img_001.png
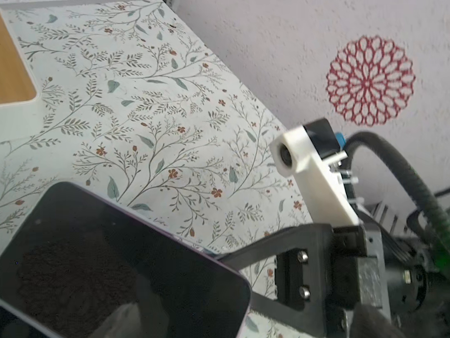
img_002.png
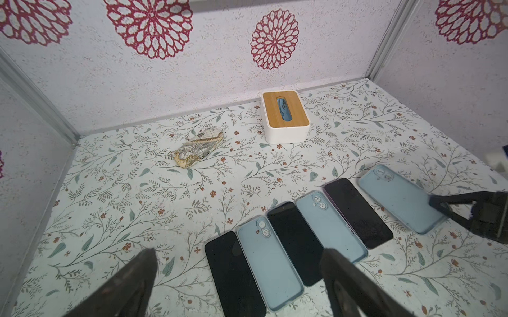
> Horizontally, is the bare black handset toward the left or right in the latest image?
right
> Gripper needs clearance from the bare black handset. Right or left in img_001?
right
